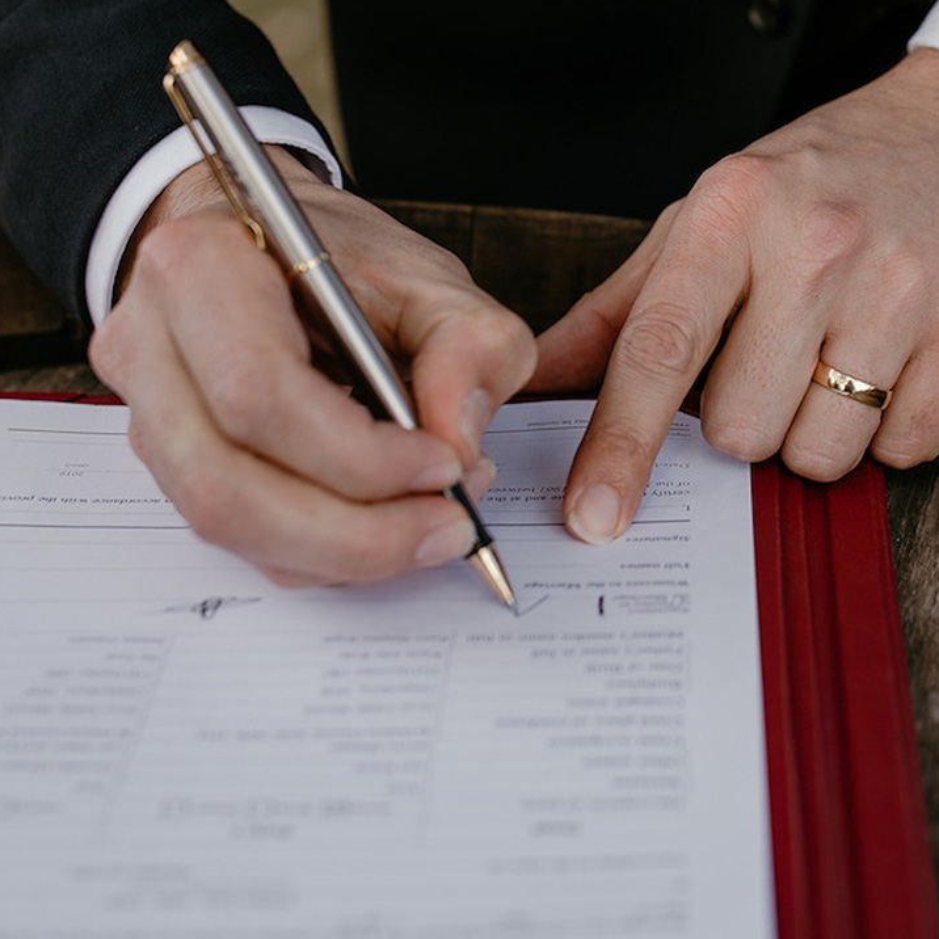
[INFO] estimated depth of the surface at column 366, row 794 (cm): 37
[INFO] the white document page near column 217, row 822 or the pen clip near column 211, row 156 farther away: pen clip
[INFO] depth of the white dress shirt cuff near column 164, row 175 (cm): 49
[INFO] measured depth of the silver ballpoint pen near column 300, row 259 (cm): 42
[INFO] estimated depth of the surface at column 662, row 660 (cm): 41
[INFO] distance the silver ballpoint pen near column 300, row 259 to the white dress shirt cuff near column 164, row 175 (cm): 9
